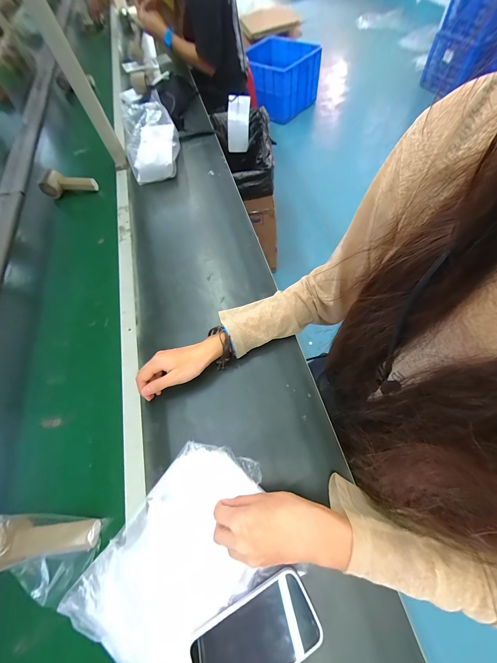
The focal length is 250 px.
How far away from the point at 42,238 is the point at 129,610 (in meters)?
1.465

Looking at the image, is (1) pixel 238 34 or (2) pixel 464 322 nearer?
(2) pixel 464 322

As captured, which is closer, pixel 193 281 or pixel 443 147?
pixel 443 147

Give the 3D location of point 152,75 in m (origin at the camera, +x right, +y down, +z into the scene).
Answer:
(-0.377, -1.004, 0.967)

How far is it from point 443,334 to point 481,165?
12.7 cm

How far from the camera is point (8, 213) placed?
0.797 m

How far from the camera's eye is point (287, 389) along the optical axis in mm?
432

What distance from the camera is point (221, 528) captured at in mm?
298

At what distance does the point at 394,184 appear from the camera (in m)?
0.234

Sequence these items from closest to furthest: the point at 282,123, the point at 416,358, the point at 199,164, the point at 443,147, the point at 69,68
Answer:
the point at 443,147 → the point at 416,358 → the point at 69,68 → the point at 199,164 → the point at 282,123

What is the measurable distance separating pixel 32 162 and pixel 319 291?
123.7cm

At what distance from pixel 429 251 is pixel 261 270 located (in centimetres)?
39.6

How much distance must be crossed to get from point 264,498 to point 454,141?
0.385m

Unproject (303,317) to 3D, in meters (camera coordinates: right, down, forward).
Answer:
(0.100, -0.026, 0.451)

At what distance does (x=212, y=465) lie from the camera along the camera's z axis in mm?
390

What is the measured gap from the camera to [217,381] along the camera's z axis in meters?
0.447

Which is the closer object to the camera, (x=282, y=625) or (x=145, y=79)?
(x=282, y=625)

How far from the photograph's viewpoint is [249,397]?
1.420ft

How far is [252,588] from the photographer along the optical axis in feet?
1.025

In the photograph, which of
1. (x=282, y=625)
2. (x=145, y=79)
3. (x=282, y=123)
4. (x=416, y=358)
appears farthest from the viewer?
(x=282, y=123)

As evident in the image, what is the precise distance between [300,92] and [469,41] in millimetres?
1125

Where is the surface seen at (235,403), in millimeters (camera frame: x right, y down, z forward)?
(-23, 126, 430)

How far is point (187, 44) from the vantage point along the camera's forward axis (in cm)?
97.3
